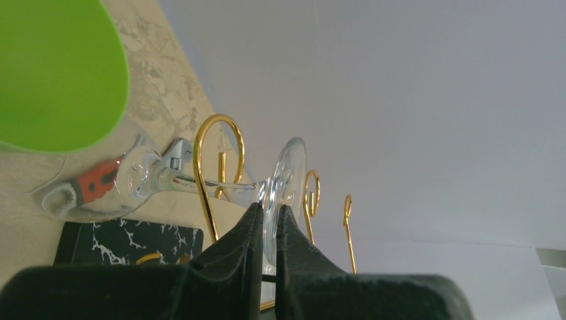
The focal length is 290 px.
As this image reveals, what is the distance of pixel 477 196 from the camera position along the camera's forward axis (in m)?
0.77

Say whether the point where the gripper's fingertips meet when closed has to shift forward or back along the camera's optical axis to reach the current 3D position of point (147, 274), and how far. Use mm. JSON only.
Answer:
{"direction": "back", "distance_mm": 115}

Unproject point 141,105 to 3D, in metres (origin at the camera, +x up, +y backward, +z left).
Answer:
(0.080, -0.398, 0.203)

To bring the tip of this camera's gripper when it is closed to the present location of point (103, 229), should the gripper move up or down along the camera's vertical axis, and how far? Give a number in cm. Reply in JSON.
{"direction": "down", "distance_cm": 4.9}

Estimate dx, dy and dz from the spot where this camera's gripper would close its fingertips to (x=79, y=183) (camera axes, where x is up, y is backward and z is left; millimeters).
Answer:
(3, -143, 205)

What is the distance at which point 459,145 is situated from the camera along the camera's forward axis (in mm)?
614

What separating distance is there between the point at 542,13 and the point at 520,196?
53.8 centimetres

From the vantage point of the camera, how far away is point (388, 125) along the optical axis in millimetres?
596

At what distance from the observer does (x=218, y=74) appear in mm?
547

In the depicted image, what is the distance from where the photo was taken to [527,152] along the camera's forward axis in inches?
23.92

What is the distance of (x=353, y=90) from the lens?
1.766 ft

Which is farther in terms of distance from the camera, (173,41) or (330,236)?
(330,236)

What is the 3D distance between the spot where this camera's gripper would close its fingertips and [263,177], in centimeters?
68.9

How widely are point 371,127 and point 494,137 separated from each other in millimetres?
250

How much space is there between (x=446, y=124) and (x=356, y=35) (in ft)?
0.89

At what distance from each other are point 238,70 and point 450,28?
353mm

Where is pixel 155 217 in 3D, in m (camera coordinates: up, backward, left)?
(-0.080, -0.420, 0.195)

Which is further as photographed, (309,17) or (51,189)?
(309,17)

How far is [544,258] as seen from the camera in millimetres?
989

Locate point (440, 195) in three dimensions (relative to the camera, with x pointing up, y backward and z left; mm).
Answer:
(-90, -791, -424)

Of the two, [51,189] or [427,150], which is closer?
[51,189]

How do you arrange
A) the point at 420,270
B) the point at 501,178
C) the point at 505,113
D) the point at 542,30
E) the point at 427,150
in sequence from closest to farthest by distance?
the point at 542,30
the point at 505,113
the point at 427,150
the point at 501,178
the point at 420,270

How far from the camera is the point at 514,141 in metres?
0.58

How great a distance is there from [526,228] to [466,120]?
1.951 feet

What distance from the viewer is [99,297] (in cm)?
3.1

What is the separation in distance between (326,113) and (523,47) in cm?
33.0

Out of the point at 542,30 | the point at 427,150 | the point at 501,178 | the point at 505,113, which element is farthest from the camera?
the point at 501,178
